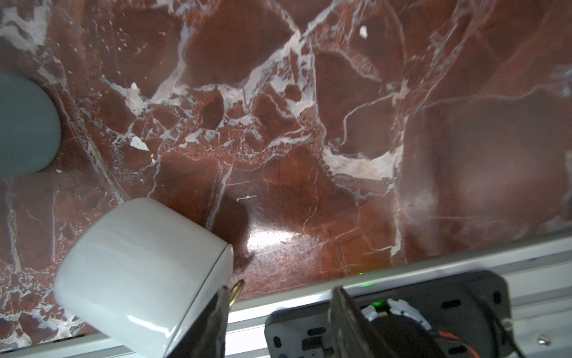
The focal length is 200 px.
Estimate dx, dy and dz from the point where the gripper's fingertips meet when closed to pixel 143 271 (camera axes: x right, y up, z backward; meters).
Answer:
(-0.076, 0.004, -0.016)

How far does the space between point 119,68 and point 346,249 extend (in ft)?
0.775

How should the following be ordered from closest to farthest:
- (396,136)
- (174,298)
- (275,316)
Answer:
1. (174,298)
2. (396,136)
3. (275,316)

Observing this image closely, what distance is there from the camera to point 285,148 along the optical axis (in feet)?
0.542

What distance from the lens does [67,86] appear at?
0.551ft

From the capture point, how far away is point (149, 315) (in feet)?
0.354

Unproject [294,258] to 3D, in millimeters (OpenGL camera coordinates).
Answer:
(13, -64, -177)

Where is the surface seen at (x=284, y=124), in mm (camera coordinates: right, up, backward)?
(4, 42, -163)

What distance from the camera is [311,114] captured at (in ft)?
0.528

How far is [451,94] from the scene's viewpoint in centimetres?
15.4

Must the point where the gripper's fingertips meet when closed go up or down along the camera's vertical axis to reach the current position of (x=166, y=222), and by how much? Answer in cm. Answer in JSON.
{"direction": "up", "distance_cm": 2.5}

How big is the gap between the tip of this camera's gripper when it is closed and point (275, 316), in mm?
107

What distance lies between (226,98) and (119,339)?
0.529 ft

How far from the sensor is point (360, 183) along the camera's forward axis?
16.6 cm

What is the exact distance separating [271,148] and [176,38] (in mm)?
110

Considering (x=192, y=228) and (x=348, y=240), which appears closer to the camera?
(x=192, y=228)

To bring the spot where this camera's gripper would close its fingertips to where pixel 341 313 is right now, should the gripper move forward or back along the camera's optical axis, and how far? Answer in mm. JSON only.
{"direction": "back", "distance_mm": 19}

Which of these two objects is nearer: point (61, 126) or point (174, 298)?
point (174, 298)

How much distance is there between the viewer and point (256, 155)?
0.167 metres

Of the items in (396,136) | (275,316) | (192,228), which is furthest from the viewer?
(275,316)

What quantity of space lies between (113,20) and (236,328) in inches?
10.42

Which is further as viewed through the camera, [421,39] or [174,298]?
[421,39]

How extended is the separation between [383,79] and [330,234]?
0.401ft

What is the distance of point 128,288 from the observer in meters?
0.109

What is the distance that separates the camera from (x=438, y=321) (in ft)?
0.547

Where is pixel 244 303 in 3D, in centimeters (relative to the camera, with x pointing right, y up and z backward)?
(-3.2, -10.5, -18.4)
